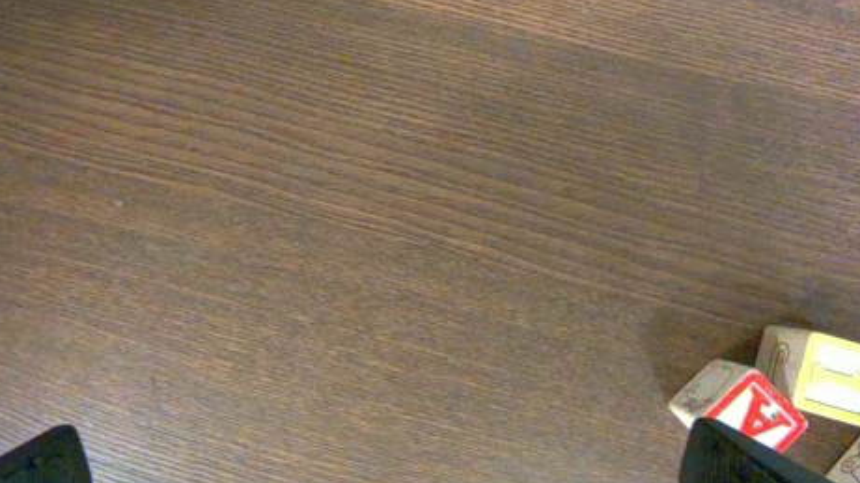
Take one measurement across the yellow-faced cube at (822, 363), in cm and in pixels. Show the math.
Physical span ≈ 3.0 cm
Endpoints: (809, 412), (830, 335)
Apparent span = √((830 − 809)² + (412 − 335)²) = 80 px
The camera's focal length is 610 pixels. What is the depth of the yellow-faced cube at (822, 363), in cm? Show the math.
Depth = focal length × physical span ÷ apparent span = 610 × 3.0 ÷ 80 = 22.9 cm
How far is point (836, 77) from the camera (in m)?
0.27
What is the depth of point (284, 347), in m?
0.27
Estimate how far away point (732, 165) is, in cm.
26.6
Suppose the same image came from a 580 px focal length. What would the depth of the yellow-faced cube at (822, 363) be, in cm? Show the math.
Depth = focal length × physical span ÷ apparent span = 580 × 3.0 ÷ 80 = 21.8 cm
